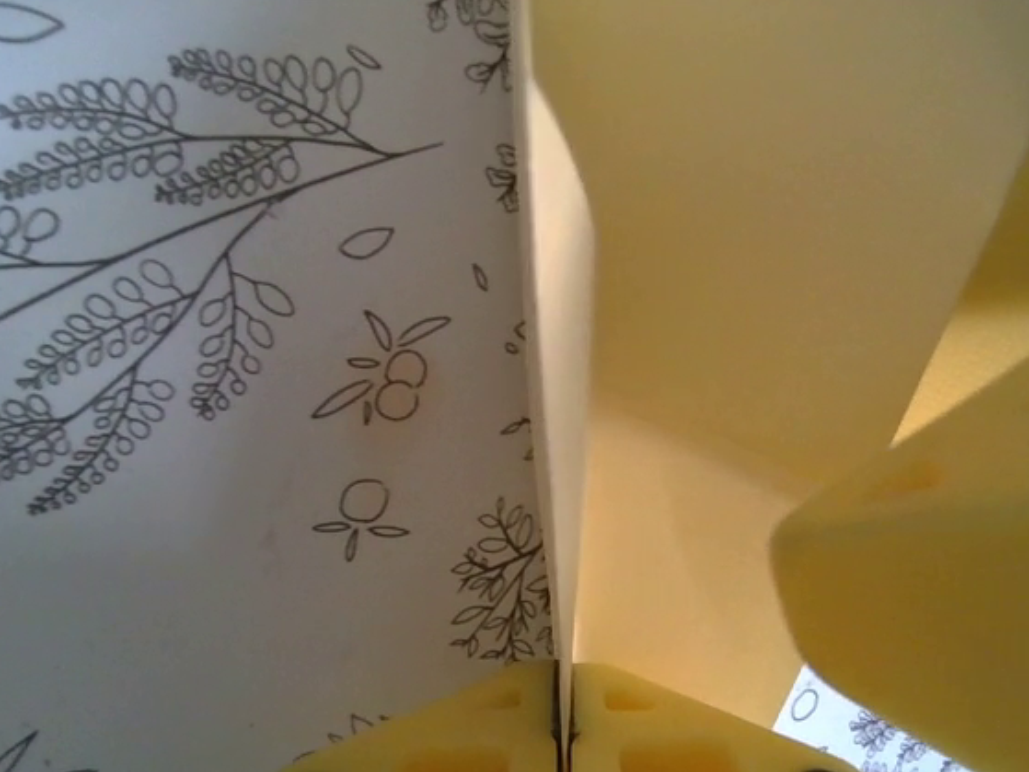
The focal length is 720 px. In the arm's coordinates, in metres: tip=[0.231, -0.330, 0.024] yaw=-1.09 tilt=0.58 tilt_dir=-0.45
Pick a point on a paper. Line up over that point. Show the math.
Paper: at (785, 231)
Going straight down, the gripper lands at: (532, 669)
Error right in the picture ≈ 0.031 m
Error up in the picture ≈ 0.060 m
Picture right, in the arm's axes = (cos(yaw), sin(yaw)) = (cos(-1.09), sin(-1.09)) = (0.462, -0.887)
Picture up, in the arm's axes = (-sin(yaw), cos(yaw)) = (0.887, 0.462)
Move = error right × picture right + error up × picture up = 0.031 × (0.462, -0.887) + 0.060 × (0.887, 0.462) = (0.068, 0.000) m
Goal = tip + move = (0.231, -0.330) + (0.068, 0.000) = (0.299, -0.330) m
Distance to move = √(0.068² + 0.000²) = 0.068 m
Lined up already (within 0.02 m)? 0.068 ≥ 0.02, so no
